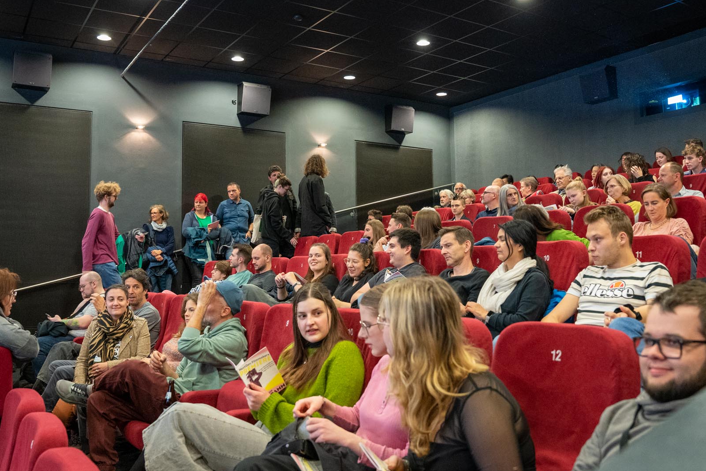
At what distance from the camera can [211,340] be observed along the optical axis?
2.88m

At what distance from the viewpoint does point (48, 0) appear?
6.19m

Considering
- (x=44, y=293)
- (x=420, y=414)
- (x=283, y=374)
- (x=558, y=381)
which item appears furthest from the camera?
(x=44, y=293)

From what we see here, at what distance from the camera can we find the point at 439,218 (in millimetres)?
4649

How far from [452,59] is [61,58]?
5.10 m

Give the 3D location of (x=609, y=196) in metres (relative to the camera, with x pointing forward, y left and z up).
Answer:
(5.13, -2.25, 0.34)

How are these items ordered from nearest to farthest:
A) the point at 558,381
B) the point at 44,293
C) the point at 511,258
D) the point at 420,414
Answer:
1. the point at 420,414
2. the point at 558,381
3. the point at 511,258
4. the point at 44,293

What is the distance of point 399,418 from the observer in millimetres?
1633

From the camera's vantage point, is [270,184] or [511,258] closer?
[511,258]

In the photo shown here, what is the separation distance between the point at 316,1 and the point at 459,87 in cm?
399

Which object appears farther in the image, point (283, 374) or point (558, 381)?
point (283, 374)

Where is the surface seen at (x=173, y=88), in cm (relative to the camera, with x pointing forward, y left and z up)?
(831, 250, 204)

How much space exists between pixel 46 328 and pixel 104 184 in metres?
2.16

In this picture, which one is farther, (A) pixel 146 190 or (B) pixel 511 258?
(A) pixel 146 190

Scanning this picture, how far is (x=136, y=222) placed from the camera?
7877 mm

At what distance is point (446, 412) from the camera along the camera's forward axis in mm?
1343

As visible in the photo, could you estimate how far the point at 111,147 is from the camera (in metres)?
7.83

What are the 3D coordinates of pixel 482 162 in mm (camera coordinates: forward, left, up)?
(10380, -2283, 1293)

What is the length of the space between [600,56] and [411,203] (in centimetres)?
377

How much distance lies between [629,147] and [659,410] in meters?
8.00

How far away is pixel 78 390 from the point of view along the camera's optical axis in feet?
10.1

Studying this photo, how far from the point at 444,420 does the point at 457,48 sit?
711cm

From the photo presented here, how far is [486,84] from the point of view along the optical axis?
9.50 metres
